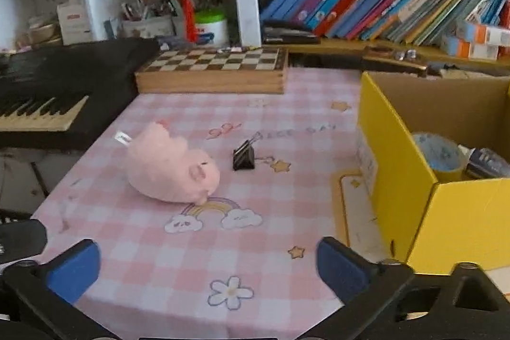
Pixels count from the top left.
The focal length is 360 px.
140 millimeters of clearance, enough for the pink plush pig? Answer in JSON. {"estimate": true}
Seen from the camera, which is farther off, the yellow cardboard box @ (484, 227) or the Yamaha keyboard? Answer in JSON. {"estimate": "Yamaha keyboard"}
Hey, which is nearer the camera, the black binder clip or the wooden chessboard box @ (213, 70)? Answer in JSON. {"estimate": "black binder clip"}
